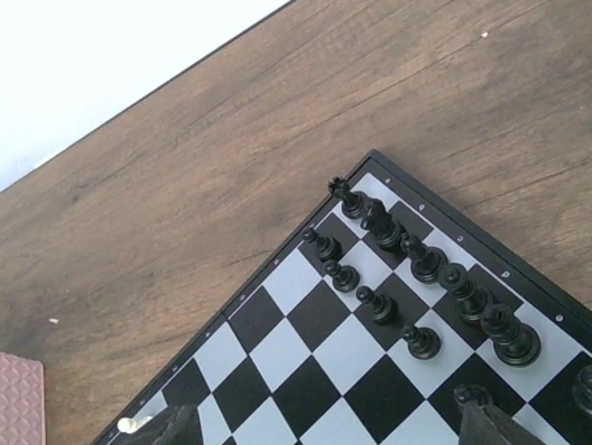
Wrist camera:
Q: What's nearer the camera in this picture, the point at column 224, row 119 or the point at column 320, row 204? Tell me briefly.
A: The point at column 320, row 204 is in front.
Q: So how far away from us is the point at column 436, row 136 in this picture? Tell me briefly.
A: Around 32.0 centimeters.
Q: What's the range from the camera to the point at column 5, row 296? Tell me briefly.
A: 53.9 centimeters or so.
Q: Pick the farther one: the point at column 389, row 21 or the point at column 7, row 63. Tell me briefly.
A: That would be the point at column 7, row 63.
Q: how far the point at column 7, row 63 from the point at column 224, row 119
Tell me briefly.
A: Around 27.4 centimeters, point to point.
